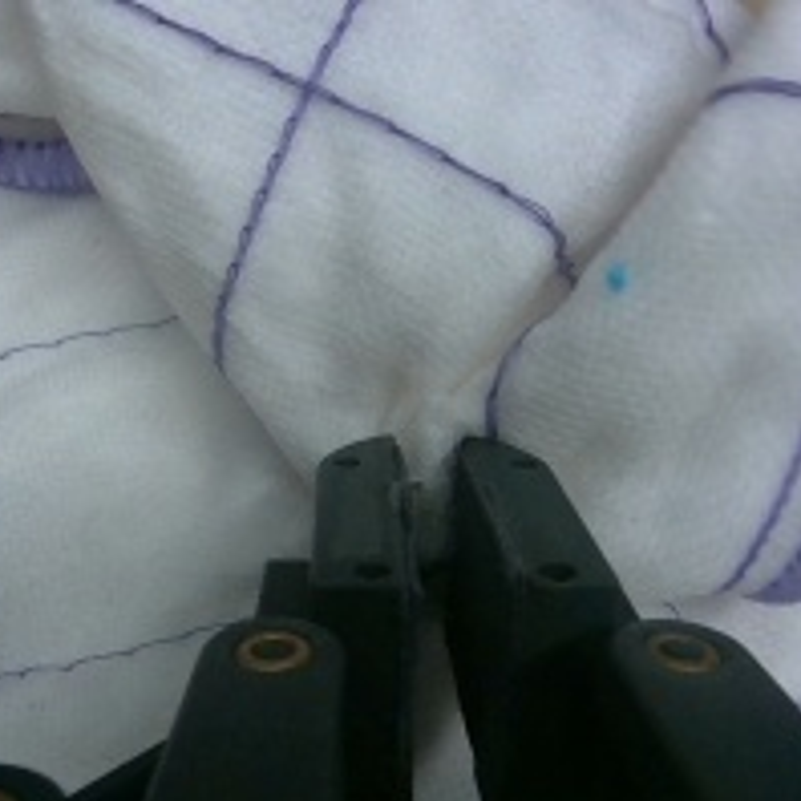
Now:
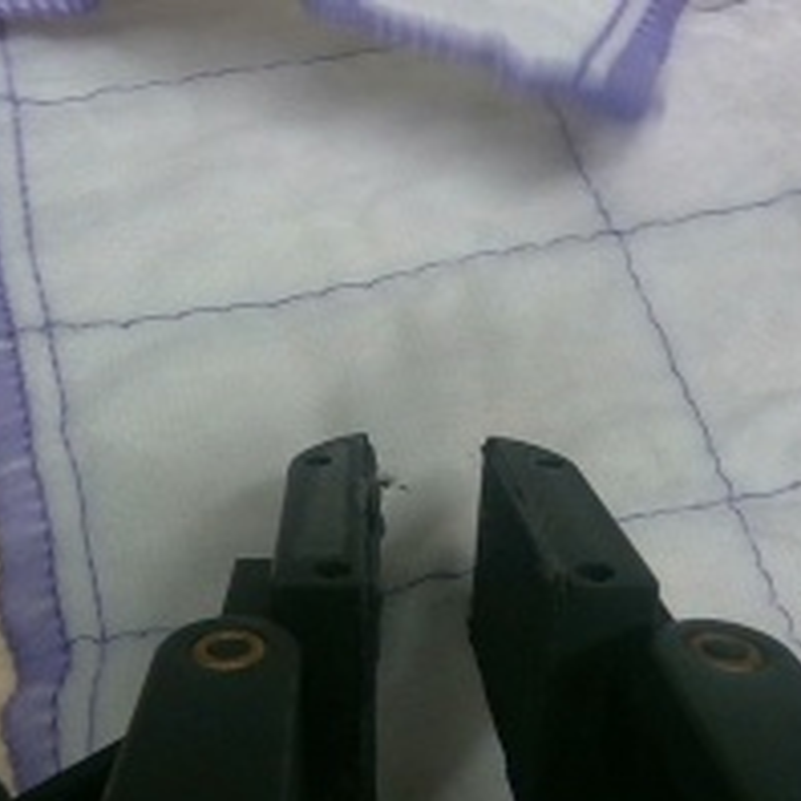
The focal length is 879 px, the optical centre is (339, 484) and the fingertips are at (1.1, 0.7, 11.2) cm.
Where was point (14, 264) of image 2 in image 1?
out of view
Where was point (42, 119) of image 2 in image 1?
out of view
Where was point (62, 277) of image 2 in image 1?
out of view
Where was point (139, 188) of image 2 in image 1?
[9, 217]
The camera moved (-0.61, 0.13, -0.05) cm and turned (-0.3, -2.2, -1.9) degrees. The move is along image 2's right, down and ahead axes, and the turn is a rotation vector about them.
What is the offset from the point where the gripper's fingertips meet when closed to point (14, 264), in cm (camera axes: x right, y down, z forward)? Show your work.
Match in image 1: out of view, so can't triangulate
Depth ≈ 12.9 cm
Right of the camera = (x − centre x) × depth ÷ focal length = (14 − 339) × 12.9 ÷ 879 = -4.8 cm
Down from the camera = (y − centre y) × depth ÷ focal length = (264 − 484) × 12.9 ÷ 879 = -3.2 cm
From the fingertips = (right, down, depth) − fingertips = (-4.8, -3.2, 12.9) − (1.1, 0.7, 11.2) = (-5.9, -3.9, 1.7) cm
Is that point where the fingertips would close? no
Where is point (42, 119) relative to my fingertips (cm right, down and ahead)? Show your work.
Match in image 1: out of view, so can't triangulate
Depth ≈ 14.0 cm
Right of the camera = (x − centre x) × depth ÷ focal length = (42 − 339) × 14.0 ÷ 879 = -4.7 cm
Down from the camera = (y − centre y) × depth ÷ focal length = (119 − 484) × 14.0 ÷ 879 = -5.8 cm
From the fingertips = (right, down, depth) − fingertips = (-4.7, -5.8, 14.0) − (1.1, 0.7, 11.2) = (-5.8, -6.5, 2.8) cm
Is that point where the fingertips would close? no
